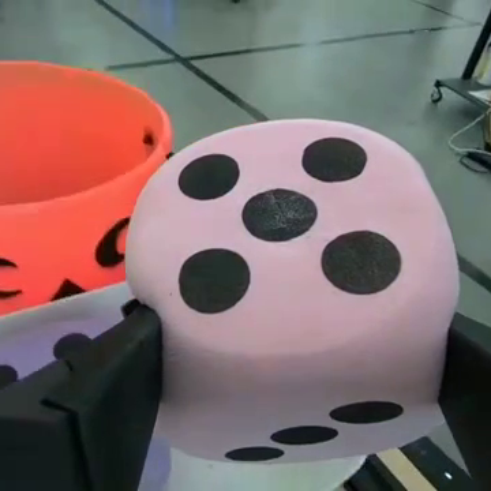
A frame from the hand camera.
Grasp planning: width of the pink die? Don't use digits.
seven centimetres
Depth reading at the pink die? Don't use digits.
nine centimetres
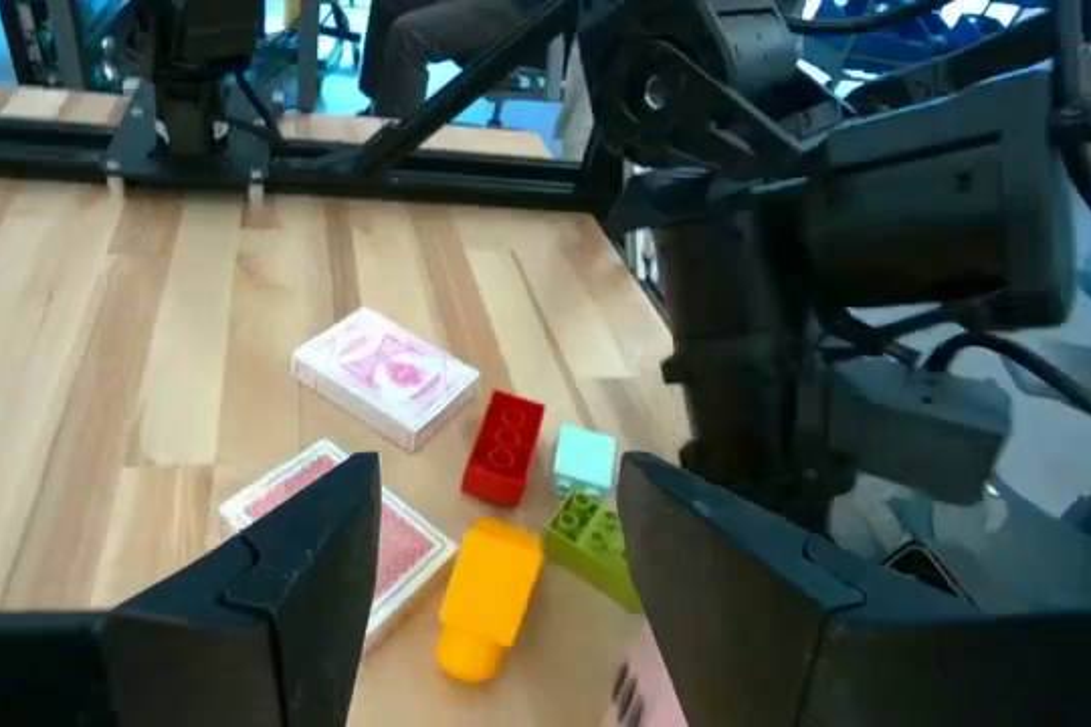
Grasp planning: width of the red brick seen at (506, 445)? Don't use digits.
three centimetres
Depth reading at the red brick seen at (506, 445)? Don't use digits.
thirty-five centimetres
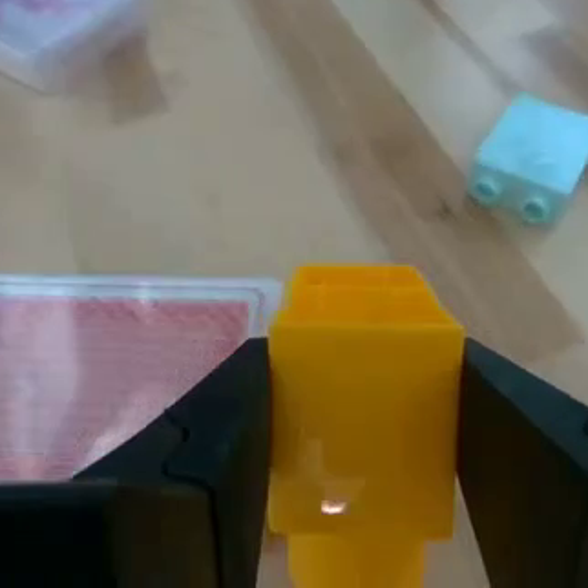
Grasp planning: width of the pale teal brick seen at (537, 157)? Don't use digits.
three centimetres
Depth reading at the pale teal brick seen at (537, 157)? Don't use digits.
nineteen centimetres
